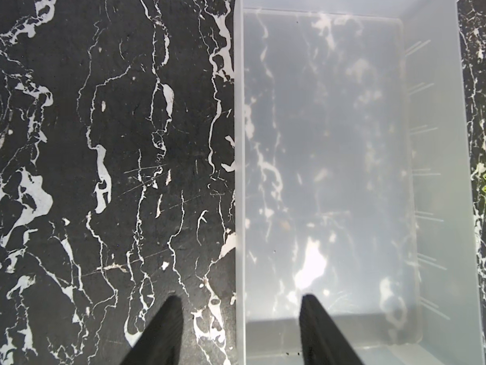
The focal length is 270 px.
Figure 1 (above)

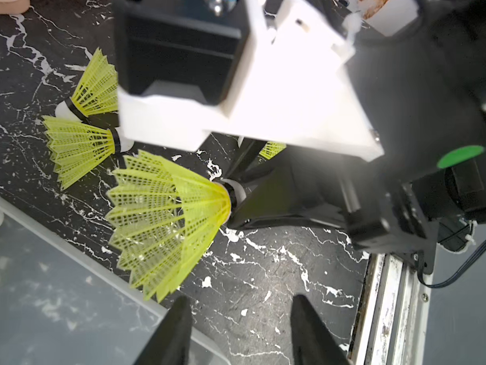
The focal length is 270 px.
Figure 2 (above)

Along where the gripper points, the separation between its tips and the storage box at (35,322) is 0.086 metres.
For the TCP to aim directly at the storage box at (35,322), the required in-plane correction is 0.182 metres left and 0.138 metres down.
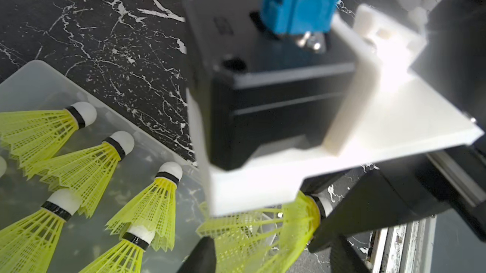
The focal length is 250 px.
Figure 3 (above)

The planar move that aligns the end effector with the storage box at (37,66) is 0.227 metres left and 0.012 metres up.
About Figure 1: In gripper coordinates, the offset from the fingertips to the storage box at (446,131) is 0.170 metres right, 0.006 metres up and 0.146 metres forward.
